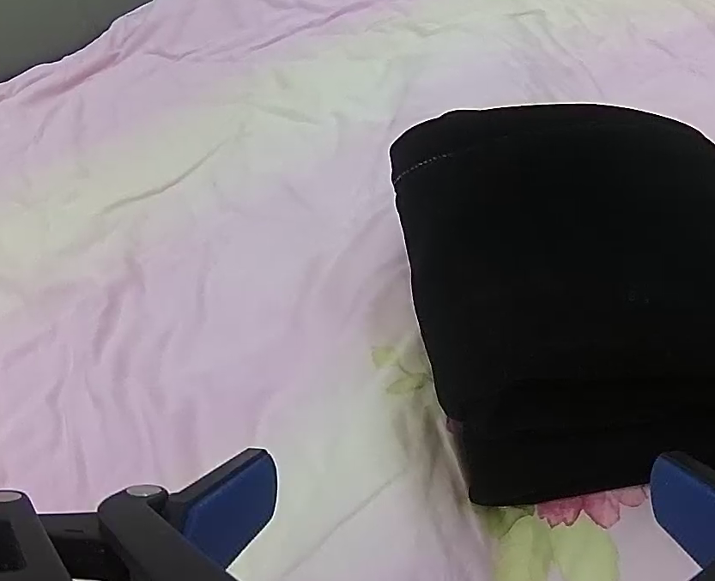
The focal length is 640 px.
The camera's distance to the spot at pixel [674, 239] comes out to 318 mm.
The camera's distance to the spot at pixel [569, 166] comes out to 351 mm.
The camera's distance to the spot at pixel [153, 142] comes out to 691 mm.
